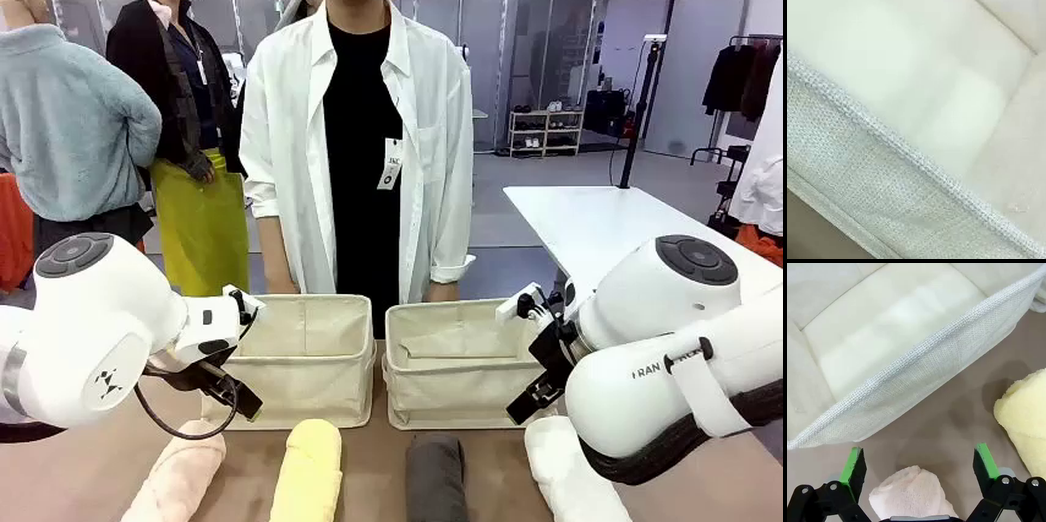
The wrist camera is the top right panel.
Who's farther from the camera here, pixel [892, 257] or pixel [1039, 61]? pixel [1039, 61]
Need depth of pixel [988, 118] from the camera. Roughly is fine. roughly 303 mm
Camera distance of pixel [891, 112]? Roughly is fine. roughly 274 mm
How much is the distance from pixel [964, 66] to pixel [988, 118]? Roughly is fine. roughly 40 mm
